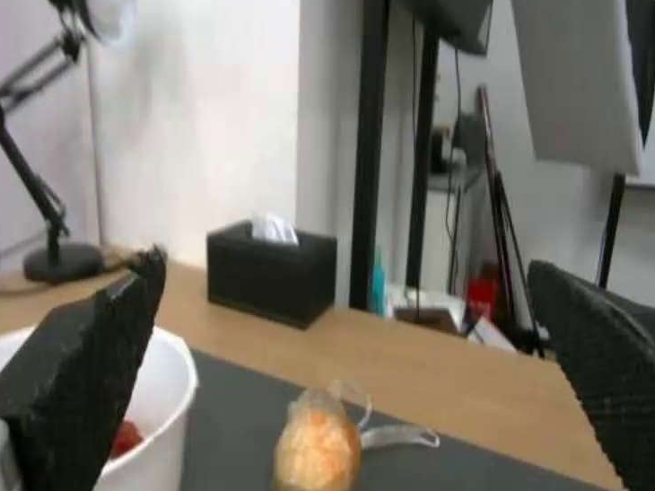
From the camera, how far is the point at (298,241)? Answer in a sentence. From the lens, the point at (298,241) is about 2.5 feet away.
Order the point at (16,231) and the point at (505,208) by distance to the camera: which is closest? Answer in a sentence. Of the point at (16,231) and the point at (505,208), the shallower in depth is the point at (16,231).
Calculate the distance from the point at (459,148) to the point at (654,248). Answer in a sentence. The straight-line distance between the point at (459,148) and the point at (654,248) is 3.7 feet.
How far does the point at (47,203) sit from the point at (505,208)? Answer in a sentence. The actual distance between the point at (505,208) and the point at (47,203) is close to 8.0 feet.
